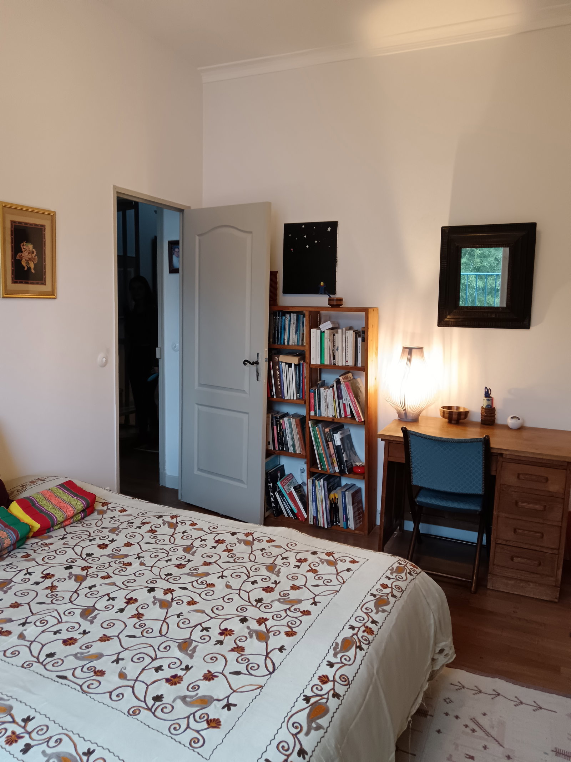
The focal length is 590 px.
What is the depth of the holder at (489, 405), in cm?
352.1
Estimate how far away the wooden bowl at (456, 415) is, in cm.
355.5
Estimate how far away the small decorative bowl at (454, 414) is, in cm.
355.5
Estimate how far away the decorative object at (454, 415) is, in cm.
355.5
